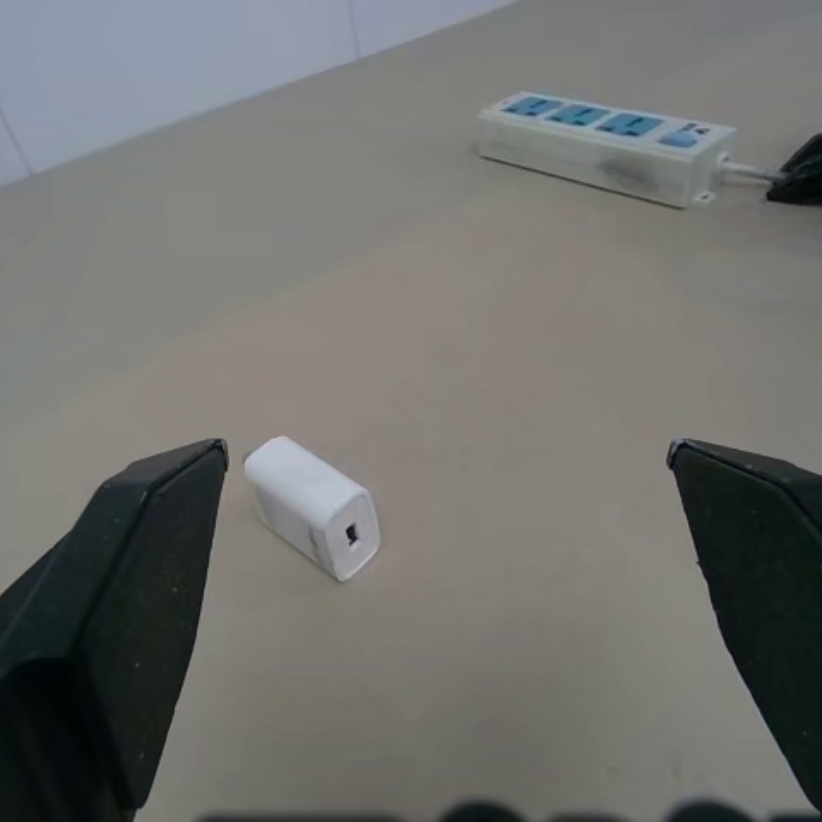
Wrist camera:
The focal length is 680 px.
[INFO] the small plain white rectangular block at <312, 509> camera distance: 0.21m
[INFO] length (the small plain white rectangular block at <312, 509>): 0.05m
